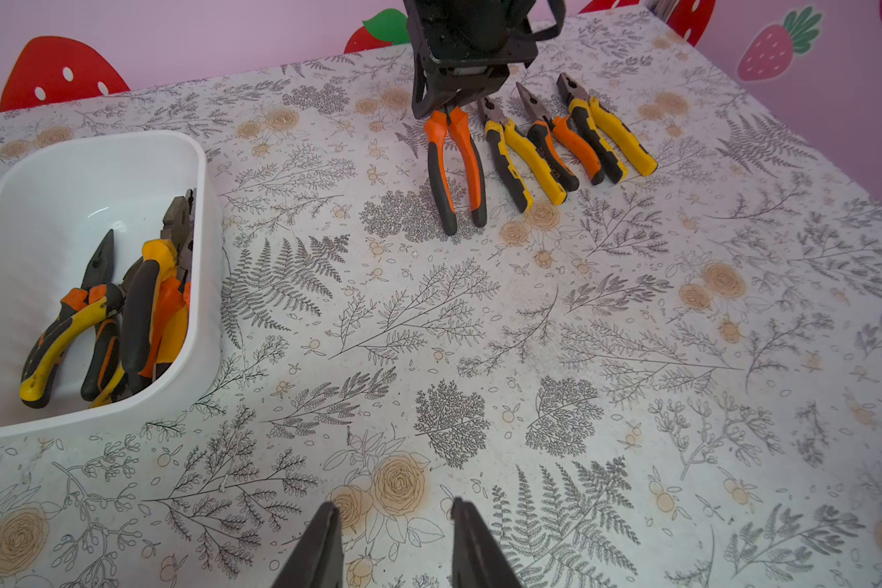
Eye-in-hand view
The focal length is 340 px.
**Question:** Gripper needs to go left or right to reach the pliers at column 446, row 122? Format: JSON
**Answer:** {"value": "right"}

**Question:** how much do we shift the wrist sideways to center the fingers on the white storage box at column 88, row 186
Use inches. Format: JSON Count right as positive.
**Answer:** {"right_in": -11.3}

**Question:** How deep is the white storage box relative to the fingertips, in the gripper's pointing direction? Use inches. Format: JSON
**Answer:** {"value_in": 10.5}

